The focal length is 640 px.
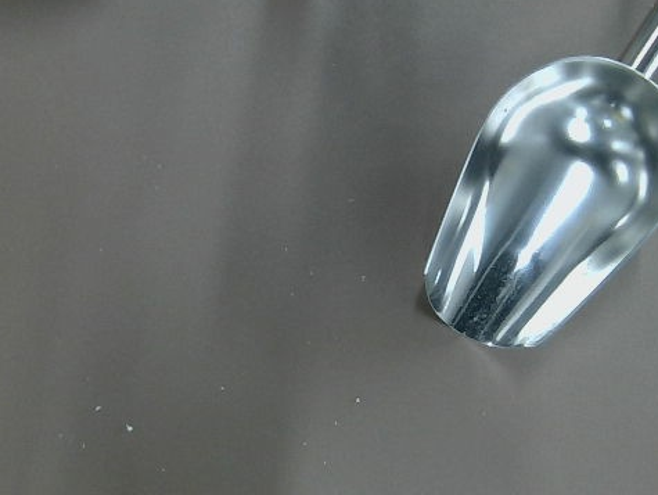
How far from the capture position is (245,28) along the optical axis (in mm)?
359

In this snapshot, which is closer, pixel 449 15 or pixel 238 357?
pixel 238 357

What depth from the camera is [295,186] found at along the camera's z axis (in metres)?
0.34

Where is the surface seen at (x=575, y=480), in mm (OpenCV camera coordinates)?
(124, 117, 318)

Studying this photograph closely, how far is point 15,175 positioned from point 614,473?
1.141ft

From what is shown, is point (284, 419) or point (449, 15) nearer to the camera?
point (284, 419)

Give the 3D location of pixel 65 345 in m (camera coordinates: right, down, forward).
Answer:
(-0.136, 0.051, 0.329)

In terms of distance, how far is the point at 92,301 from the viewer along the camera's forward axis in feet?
1.09

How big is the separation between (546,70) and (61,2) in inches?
10.39

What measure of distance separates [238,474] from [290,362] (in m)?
0.06

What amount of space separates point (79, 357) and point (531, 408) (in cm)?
23.3

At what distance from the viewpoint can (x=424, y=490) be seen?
1.042 feet

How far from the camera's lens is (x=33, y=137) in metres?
0.35

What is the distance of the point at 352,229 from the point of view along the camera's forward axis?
340mm

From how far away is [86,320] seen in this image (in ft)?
1.09

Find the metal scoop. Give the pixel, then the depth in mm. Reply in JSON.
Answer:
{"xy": [556, 204], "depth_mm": 321}

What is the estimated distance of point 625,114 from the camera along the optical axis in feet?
1.03
